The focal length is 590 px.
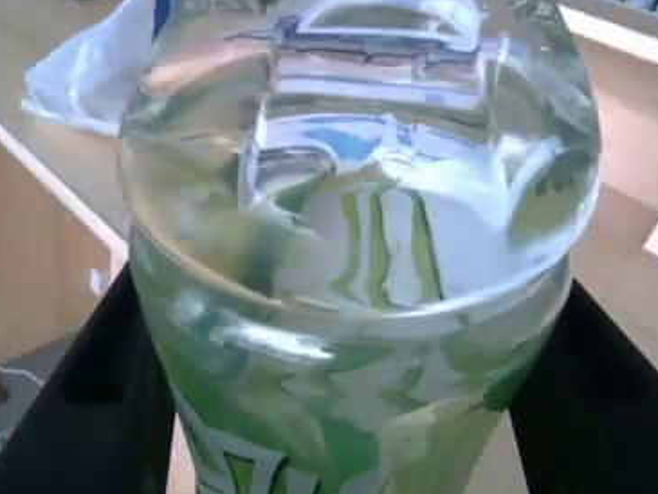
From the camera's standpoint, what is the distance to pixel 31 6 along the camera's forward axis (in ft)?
2.585

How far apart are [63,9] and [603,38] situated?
0.682m

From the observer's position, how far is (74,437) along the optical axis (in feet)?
0.241

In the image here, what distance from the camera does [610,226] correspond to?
1.966 feet

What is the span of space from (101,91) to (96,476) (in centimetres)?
55.8

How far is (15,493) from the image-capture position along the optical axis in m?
0.066

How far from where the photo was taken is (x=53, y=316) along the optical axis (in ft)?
4.697

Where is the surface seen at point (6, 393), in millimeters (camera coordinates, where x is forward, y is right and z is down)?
(1341, -766, 349)

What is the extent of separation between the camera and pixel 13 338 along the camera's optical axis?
1.380 meters

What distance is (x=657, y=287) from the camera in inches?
20.68

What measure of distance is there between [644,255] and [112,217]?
47.7 cm

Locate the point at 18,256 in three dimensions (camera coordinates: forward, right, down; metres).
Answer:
(1.275, -0.699, 0.023)

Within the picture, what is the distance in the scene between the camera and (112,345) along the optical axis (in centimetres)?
8.8

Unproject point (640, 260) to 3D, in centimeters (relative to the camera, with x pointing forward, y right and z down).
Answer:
(55.6, 28.3, 1.3)

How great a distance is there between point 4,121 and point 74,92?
0.073m

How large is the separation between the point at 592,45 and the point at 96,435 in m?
0.676

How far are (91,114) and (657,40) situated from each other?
0.493m

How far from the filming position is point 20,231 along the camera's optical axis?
1247 mm
